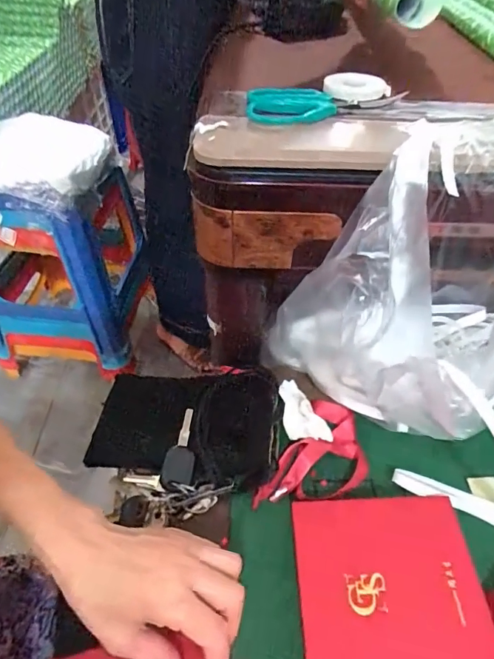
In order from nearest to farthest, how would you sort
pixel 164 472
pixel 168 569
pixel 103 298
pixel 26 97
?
pixel 168 569 < pixel 164 472 < pixel 103 298 < pixel 26 97

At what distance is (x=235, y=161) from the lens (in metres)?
0.364

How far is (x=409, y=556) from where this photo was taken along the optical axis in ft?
1.200

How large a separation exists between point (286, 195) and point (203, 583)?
0.998ft

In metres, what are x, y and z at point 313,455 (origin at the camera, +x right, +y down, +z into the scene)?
(0.066, 0.124, 0.442)

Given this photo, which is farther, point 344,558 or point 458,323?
point 458,323

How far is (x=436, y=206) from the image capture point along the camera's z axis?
14.82 inches

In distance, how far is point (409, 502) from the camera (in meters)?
0.390

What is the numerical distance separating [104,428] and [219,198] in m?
0.269

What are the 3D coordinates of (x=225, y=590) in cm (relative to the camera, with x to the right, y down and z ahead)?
(-1.5, 17.8, 31.1)

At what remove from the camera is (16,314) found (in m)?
0.963

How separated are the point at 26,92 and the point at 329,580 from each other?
137.2cm

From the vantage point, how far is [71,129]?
0.852 meters

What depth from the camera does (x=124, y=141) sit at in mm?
1815

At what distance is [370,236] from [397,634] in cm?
29.7

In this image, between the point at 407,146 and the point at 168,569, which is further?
the point at 407,146

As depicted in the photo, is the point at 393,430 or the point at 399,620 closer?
the point at 399,620

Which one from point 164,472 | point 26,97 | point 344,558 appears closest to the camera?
point 344,558

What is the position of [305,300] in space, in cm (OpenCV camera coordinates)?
(5.6, -2.8, 41.6)

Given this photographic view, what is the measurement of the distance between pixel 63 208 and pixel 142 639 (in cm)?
70.0

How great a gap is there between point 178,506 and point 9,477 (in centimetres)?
14.8

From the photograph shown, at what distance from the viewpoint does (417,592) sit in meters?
0.350

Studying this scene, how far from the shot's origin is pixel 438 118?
1.310ft
